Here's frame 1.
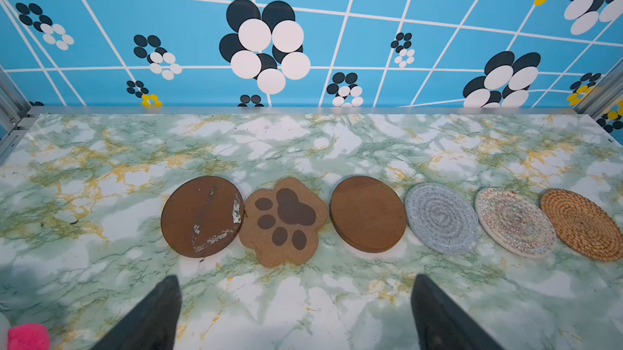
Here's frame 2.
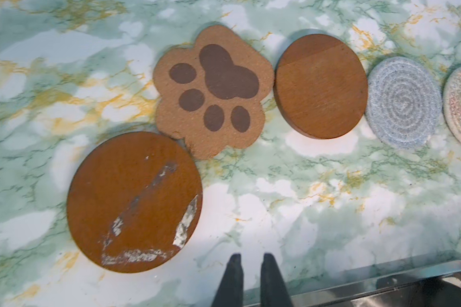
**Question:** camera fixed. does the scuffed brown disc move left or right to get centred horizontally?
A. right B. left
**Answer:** A

